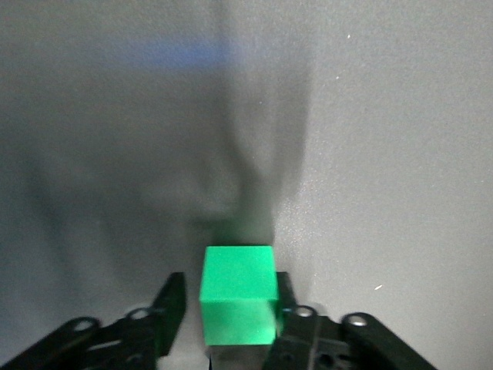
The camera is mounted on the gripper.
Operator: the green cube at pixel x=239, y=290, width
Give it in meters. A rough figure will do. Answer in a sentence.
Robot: The true width of the green cube at pixel x=239, y=290 is 0.03 m.
